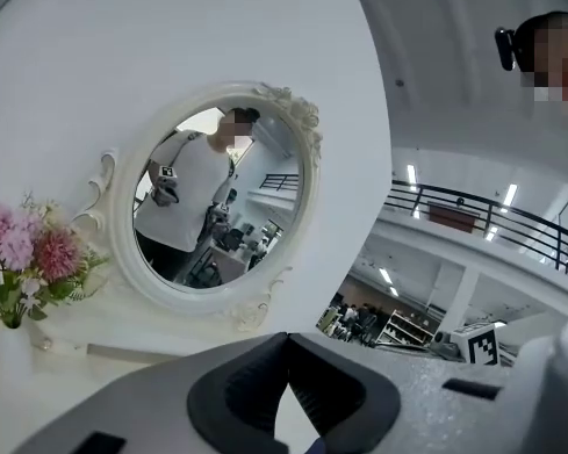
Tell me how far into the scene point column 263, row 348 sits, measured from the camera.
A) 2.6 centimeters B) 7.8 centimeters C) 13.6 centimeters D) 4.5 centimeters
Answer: B)
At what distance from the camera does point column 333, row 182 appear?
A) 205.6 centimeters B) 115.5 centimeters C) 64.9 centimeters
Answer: C)
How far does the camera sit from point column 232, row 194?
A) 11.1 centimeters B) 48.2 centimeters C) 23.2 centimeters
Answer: B)
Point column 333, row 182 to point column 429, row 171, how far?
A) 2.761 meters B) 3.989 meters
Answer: B)
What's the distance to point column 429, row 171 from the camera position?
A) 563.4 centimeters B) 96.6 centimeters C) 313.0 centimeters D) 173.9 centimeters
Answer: C)
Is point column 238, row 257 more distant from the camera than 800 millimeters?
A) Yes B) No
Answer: B)
